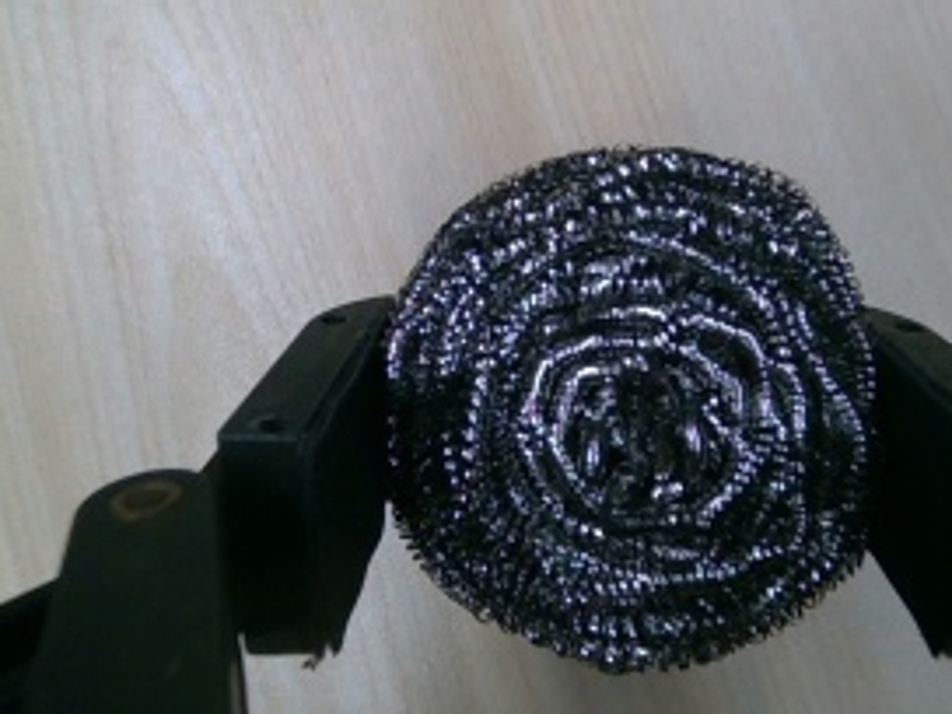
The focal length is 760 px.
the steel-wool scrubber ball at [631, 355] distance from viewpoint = 6.6 cm
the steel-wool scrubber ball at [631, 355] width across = 4.3 cm
